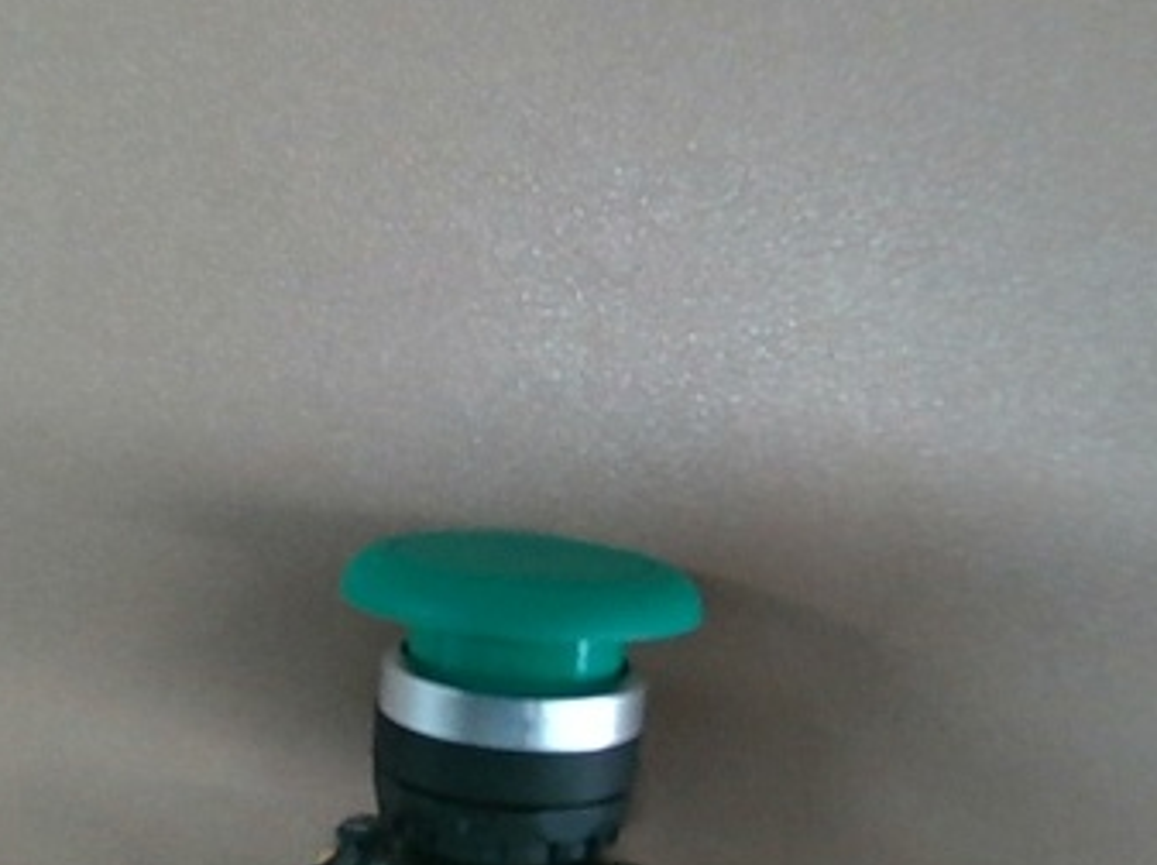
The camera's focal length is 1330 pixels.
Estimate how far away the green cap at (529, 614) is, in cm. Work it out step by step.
Actual size ≈ 3.4 cm
Edges: (379, 614), (698, 614)
Size in the image = 698 - 379 = 319 px
Depth = focal length · actual size / size in the image = 1330 · 3.4 / 319 = 14.2 cm
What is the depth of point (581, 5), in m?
0.161
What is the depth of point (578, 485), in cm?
16.4
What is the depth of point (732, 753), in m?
0.163
